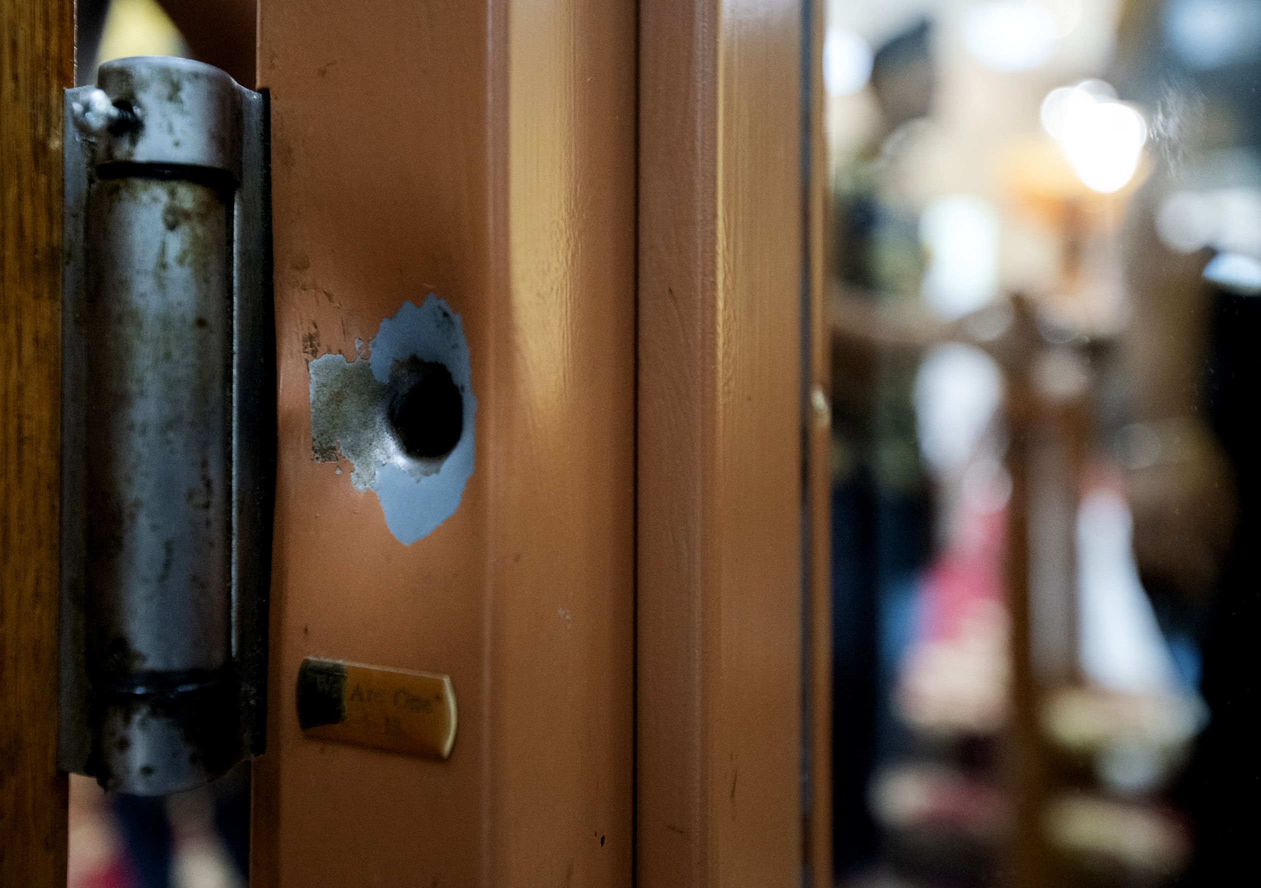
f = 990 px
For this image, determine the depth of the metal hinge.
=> Roughly 0.166 m
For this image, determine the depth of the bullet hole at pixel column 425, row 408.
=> Roughly 0.181 m
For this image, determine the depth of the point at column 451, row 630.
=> Roughly 0.170 m
